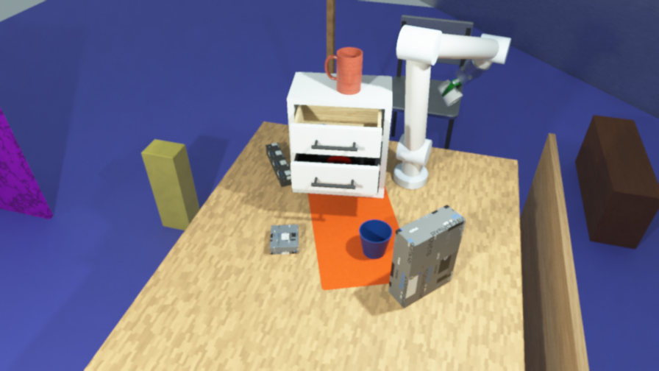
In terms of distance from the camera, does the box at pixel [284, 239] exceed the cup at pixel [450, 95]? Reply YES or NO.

NO.

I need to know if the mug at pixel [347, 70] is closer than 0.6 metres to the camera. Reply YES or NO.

NO.

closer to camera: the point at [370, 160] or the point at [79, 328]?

The point at [370, 160].

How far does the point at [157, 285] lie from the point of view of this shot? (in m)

1.2 metres.

